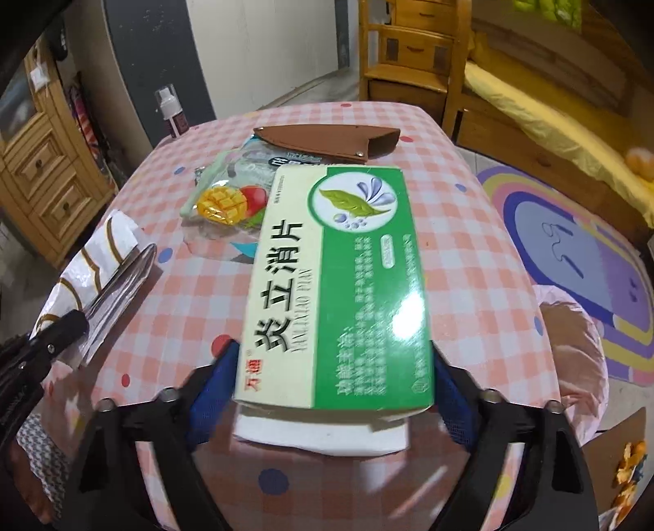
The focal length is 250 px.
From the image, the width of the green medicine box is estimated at 80 millimetres.
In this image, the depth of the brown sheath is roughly 202 millimetres.
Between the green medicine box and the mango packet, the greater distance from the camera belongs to the mango packet.
